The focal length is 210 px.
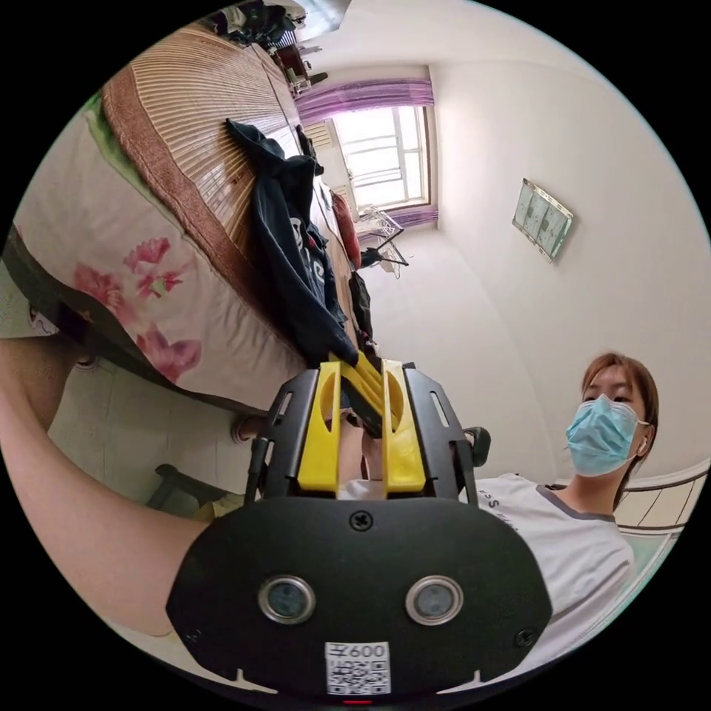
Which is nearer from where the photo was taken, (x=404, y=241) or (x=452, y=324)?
(x=452, y=324)

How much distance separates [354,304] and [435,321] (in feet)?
10.80

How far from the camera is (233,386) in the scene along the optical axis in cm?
36.2

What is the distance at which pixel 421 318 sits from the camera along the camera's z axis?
421.1 centimetres

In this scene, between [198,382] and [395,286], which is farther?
[395,286]

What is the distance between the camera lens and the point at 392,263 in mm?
4045

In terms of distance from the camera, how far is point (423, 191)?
14.197ft

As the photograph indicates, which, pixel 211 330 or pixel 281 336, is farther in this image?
pixel 281 336

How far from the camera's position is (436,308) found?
4216 millimetres

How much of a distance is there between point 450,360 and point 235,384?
157.36 inches

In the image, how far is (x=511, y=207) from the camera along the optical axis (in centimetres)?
224.1

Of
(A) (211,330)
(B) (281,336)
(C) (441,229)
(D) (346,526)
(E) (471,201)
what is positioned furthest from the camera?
(C) (441,229)

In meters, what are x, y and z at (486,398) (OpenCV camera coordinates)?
(2.365, 0.677, 3.386)

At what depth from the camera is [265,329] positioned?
353mm

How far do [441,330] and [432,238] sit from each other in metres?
2.95

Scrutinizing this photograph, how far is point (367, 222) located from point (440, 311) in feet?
8.07

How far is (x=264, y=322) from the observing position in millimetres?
346

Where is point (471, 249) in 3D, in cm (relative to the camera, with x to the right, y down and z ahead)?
(258.4, -255.3, 394.0)

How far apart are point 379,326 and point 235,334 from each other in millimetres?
4173

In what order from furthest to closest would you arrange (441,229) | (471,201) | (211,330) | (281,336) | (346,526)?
(441,229), (471,201), (281,336), (211,330), (346,526)

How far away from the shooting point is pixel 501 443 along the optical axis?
3.02 meters

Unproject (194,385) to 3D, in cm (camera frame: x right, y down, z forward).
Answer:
(-27.6, 4.0, 28.9)

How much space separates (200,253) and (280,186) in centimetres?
39.3
